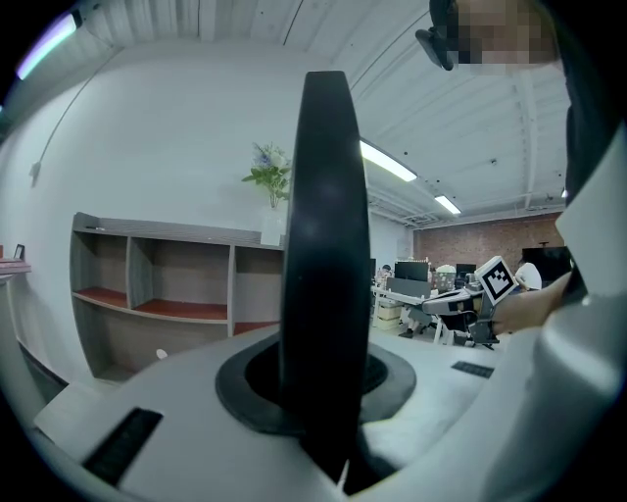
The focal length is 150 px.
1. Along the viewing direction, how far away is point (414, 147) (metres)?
1.73
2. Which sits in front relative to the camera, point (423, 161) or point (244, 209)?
point (244, 209)
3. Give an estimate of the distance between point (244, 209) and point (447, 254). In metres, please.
6.16
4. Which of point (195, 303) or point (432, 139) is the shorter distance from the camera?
point (195, 303)
